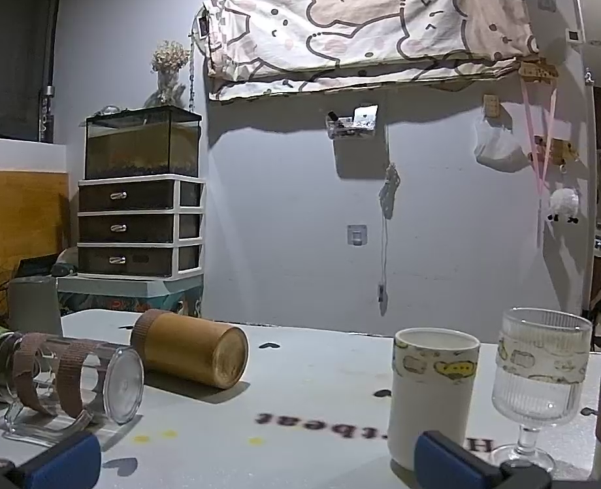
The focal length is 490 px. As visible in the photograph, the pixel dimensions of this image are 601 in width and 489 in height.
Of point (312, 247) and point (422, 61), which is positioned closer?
point (422, 61)

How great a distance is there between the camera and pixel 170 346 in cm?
50.1

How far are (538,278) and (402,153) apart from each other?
50.4cm

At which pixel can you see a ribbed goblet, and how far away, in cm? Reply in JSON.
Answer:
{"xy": [539, 384], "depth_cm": 30.1}

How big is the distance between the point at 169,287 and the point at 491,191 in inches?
35.74

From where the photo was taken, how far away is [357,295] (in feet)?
4.48

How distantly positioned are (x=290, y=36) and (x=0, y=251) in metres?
1.08

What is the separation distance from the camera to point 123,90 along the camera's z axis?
1523 mm

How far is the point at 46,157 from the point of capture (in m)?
1.50

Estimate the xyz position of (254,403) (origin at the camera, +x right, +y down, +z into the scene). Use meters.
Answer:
(-0.045, 0.158, 0.465)

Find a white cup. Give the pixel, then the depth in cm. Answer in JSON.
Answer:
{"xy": [432, 395], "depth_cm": 31.6}

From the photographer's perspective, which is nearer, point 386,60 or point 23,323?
point 23,323

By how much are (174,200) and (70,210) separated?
58.3cm

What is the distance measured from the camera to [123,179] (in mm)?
1289

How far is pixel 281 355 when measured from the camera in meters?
0.63

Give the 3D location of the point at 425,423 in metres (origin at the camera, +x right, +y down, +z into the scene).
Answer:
(0.091, 0.124, 0.321)

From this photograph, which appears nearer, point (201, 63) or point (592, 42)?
point (201, 63)

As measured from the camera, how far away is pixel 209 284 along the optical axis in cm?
148.0

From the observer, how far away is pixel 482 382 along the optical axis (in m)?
0.53
